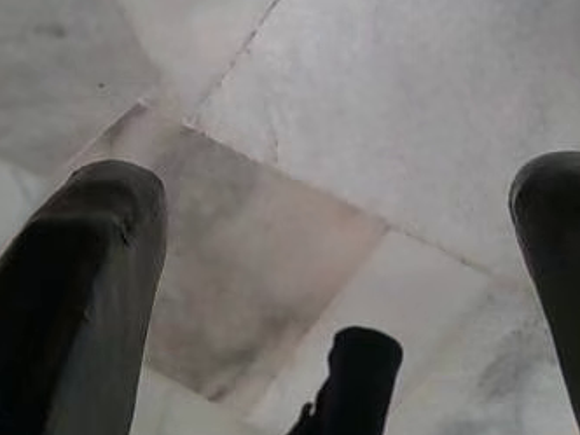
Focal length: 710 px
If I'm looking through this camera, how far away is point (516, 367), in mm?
755 mm
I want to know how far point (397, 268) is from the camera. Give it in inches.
29.4 in
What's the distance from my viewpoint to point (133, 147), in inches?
30.0 in
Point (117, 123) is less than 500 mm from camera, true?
no
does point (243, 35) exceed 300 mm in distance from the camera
yes
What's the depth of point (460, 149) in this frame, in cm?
68.4 cm
